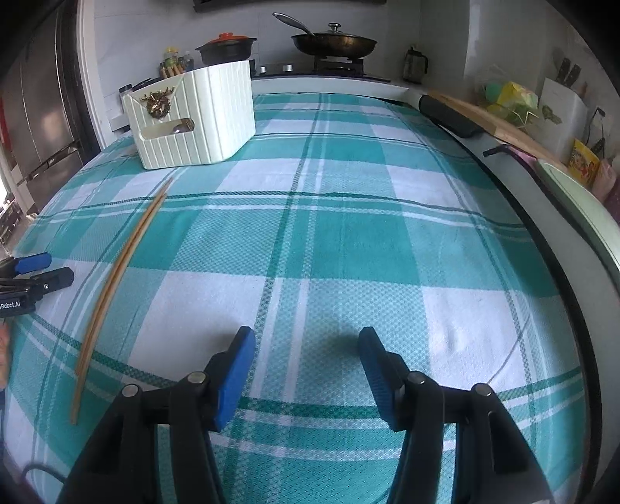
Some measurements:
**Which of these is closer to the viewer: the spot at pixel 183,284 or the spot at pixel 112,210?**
The spot at pixel 183,284.

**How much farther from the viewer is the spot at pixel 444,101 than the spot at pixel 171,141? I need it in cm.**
10.5 centimeters.

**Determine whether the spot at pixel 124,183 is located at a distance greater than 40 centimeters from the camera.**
No.

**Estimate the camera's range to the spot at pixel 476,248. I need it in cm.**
16.5 centimeters.

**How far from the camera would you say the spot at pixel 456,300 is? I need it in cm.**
13.5 centimeters.

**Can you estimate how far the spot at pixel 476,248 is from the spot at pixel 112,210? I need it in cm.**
38.6 centimeters.

